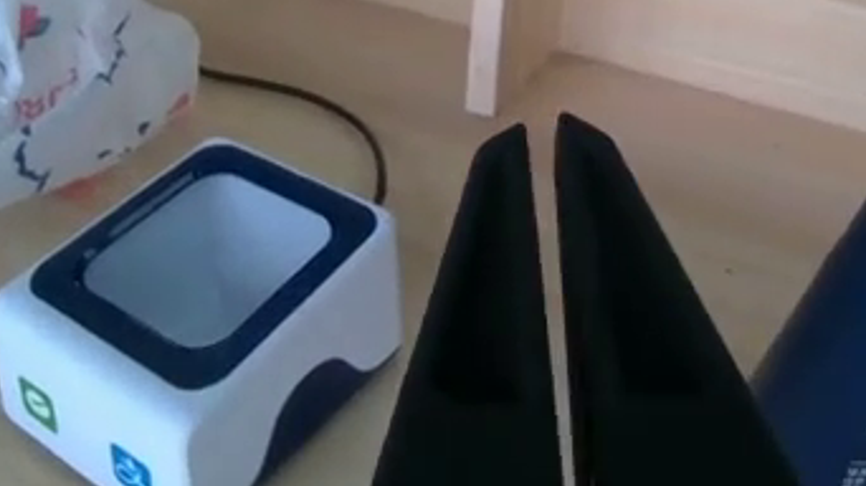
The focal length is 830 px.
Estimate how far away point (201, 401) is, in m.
0.230
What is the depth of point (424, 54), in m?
0.514
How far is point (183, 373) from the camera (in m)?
0.236
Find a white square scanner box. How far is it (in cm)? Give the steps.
Position in the image: (201, 322)
Endpoints: (59, 457), (332, 189)
Apparent size = √((332 − 59)² + (457 − 189)²) = 383 px
Physical size ≈ 12.1 cm
Depth = focal length × physical size ÷ apparent size = 830 × 12.1 ÷ 383 = 26.2 cm
